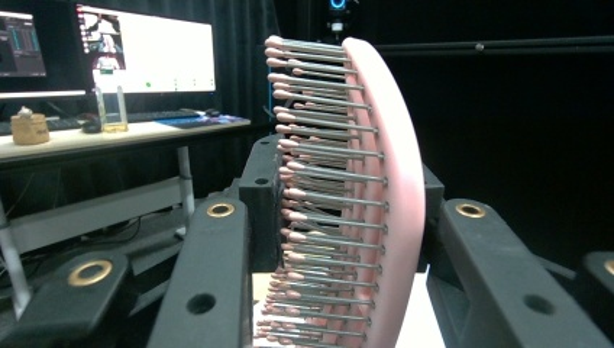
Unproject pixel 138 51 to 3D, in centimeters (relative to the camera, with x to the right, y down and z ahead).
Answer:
(-75.7, -55.0, 140.1)

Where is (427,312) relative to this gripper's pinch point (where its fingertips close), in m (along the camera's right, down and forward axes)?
(0.146, 0.176, 0.291)

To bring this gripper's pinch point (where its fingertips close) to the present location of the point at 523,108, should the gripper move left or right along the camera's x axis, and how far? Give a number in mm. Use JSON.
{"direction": "right", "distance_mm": 620}

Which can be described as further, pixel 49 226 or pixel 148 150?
pixel 49 226

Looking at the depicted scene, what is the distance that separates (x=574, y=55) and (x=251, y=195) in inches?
41.83

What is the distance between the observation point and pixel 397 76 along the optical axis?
1147 mm

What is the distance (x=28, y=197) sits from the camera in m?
1.302

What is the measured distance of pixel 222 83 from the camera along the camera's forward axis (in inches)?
85.12

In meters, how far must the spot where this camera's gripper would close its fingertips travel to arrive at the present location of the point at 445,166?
1.097

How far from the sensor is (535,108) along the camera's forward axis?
35.06 inches

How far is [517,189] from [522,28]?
0.469 metres

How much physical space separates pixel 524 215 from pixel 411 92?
0.540m

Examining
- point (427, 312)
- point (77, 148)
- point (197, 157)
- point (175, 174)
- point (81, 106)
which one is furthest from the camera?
point (197, 157)

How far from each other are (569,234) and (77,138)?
1.526m

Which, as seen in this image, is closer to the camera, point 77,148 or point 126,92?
point 77,148

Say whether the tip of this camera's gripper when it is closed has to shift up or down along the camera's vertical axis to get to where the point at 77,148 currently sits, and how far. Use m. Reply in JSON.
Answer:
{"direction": "up", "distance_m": 0.074}

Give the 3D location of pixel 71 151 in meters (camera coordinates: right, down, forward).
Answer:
(-0.646, -0.062, 0.856)

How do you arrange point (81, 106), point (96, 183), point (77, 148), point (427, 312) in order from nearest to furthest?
point (427, 312) → point (77, 148) → point (81, 106) → point (96, 183)

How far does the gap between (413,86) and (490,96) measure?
253mm

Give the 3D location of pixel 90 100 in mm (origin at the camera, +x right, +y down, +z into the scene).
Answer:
(-928, -314, 1337)

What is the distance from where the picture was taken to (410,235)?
78 millimetres

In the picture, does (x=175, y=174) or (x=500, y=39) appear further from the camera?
(x=175, y=174)

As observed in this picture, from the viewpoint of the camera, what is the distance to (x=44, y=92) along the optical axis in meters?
1.202

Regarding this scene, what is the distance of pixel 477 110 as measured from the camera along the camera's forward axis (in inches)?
39.09

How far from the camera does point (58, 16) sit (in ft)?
3.893

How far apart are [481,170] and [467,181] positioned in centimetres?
6.2

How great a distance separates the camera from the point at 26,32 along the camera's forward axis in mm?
1128
